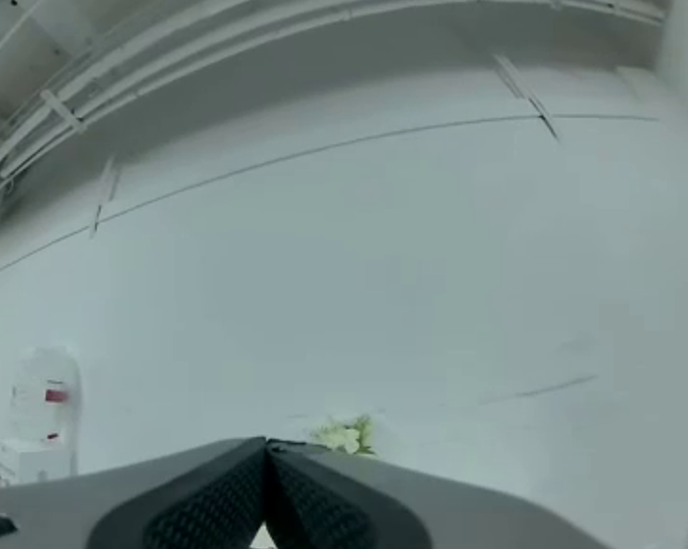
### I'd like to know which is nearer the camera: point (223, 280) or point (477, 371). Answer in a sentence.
Point (477, 371) is closest.

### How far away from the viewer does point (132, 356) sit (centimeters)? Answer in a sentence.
I'd estimate 98.4cm.

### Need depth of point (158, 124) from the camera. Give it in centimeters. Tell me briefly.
Somewhere near 168.3cm.

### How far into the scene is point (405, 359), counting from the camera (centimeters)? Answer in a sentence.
Its depth is about 88.9cm.

